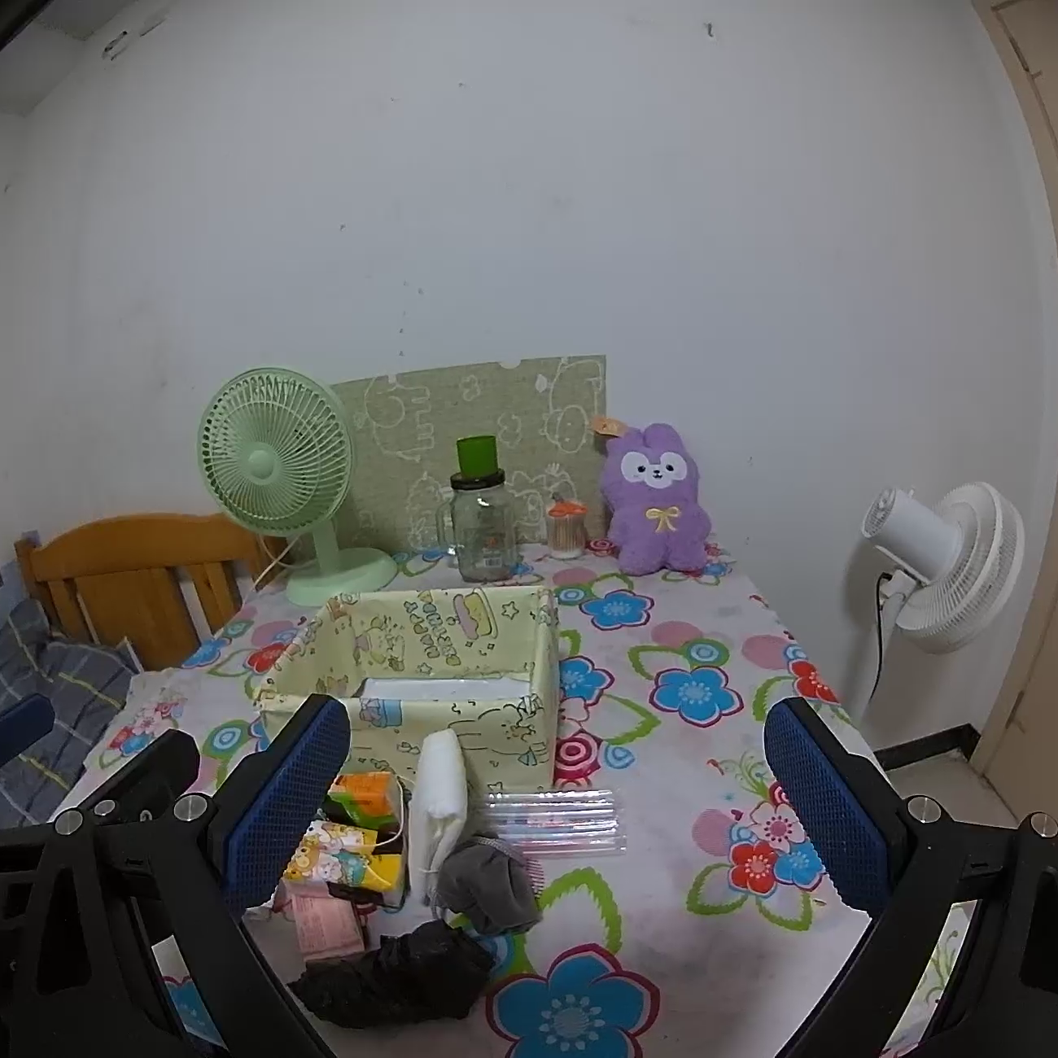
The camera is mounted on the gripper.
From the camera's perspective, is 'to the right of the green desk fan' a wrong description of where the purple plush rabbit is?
no
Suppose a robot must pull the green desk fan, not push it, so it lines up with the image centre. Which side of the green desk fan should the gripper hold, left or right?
right
